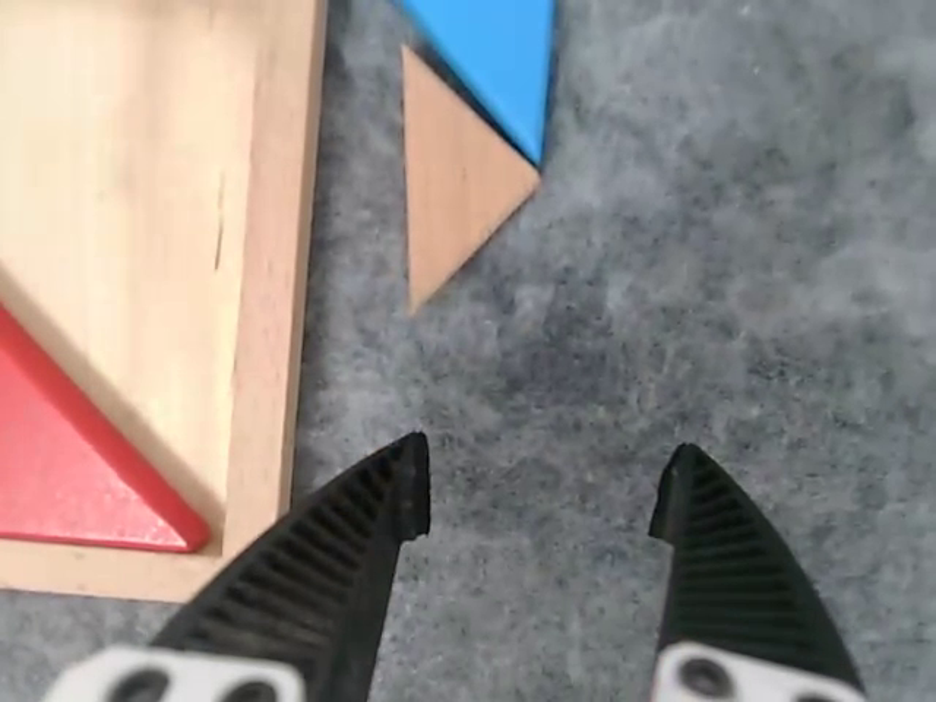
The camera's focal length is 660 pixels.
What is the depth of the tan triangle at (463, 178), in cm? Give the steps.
True size ≈ 2.5 cm
Edge pixels: (405, 179), (540, 177)
Apparent size = sqrt((540 - 405)^2 + (179 - 177)^2) = 135 px
Distance from the camera = focal length * true size / apparent size = 660 * 2.5 / 135 = 12.2 cm
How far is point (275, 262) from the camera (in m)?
0.119
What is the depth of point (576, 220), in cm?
12.9
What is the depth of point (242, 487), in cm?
12.4
